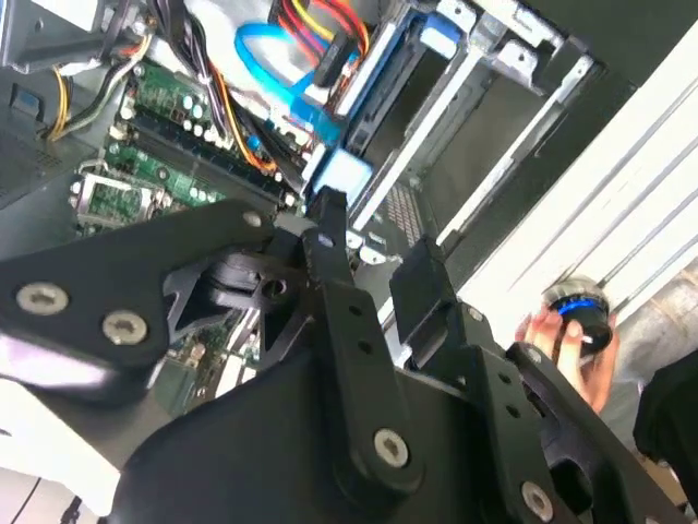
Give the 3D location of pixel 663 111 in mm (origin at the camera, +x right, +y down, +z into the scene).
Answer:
(262, -123, 354)

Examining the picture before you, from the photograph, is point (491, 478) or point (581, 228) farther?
point (581, 228)

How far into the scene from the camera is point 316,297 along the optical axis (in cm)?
9.2

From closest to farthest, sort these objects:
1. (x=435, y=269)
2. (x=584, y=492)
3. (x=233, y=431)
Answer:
1. (x=233, y=431)
2. (x=584, y=492)
3. (x=435, y=269)

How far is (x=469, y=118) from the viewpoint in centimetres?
34.4

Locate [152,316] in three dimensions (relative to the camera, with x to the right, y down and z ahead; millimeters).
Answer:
(-31, 9, 68)

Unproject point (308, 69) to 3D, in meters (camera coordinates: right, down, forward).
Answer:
(-0.031, -0.150, 0.341)

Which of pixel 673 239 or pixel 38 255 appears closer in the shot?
pixel 38 255

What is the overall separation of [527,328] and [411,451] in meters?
0.43

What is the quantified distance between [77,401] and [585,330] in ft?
1.46

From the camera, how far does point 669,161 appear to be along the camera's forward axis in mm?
374

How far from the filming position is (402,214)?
1.022ft

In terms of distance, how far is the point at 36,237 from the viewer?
1.118 ft

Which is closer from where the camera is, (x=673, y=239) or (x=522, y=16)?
(x=522, y=16)

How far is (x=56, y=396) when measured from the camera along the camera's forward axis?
0.06m

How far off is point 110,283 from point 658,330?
84.5 centimetres

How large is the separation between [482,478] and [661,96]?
15.74 inches

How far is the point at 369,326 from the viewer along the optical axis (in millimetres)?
85

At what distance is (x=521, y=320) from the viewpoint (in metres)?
0.47

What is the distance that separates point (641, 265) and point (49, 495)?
1560 millimetres

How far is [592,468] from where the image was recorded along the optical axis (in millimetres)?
88

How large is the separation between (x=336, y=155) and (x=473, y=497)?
178 mm

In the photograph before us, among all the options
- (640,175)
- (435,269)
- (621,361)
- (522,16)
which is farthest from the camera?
(621,361)
